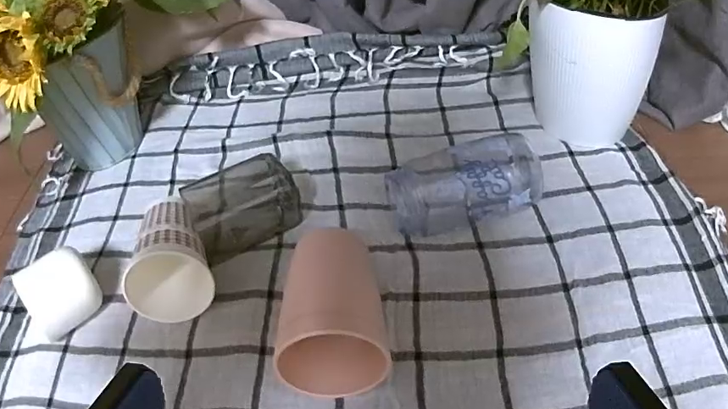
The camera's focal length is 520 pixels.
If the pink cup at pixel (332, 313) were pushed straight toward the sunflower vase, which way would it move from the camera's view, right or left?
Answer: left
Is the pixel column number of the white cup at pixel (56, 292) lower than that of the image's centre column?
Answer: yes
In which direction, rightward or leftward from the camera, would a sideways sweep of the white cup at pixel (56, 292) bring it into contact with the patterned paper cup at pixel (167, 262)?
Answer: rightward
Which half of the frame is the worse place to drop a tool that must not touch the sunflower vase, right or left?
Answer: left
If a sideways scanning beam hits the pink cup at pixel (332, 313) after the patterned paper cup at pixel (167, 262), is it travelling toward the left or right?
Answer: right
